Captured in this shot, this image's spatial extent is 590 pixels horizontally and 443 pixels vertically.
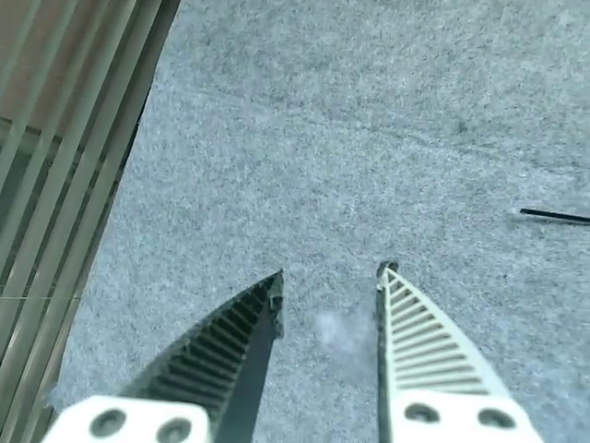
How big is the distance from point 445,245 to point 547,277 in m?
0.050

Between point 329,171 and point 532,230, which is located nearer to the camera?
point 532,230

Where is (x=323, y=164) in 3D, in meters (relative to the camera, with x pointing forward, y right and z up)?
(0.274, 0.018, 0.037)

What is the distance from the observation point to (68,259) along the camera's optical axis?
1.233 feet

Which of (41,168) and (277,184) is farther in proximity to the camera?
(41,168)

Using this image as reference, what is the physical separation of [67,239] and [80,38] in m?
0.169

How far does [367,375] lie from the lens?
244mm

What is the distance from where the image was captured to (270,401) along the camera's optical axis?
0.271 meters

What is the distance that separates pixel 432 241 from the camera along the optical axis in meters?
0.236

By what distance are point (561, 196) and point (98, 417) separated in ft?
0.727

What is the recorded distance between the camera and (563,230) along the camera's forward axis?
207mm

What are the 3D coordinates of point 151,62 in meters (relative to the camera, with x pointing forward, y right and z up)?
(0.368, -0.126, 0.140)

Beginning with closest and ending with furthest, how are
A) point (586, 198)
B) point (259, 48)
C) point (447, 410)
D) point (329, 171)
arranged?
point (447, 410) → point (586, 198) → point (329, 171) → point (259, 48)

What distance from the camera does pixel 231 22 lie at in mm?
326

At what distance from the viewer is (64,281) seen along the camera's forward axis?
0.379 m

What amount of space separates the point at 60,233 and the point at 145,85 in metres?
0.150

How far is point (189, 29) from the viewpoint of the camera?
13.63 inches
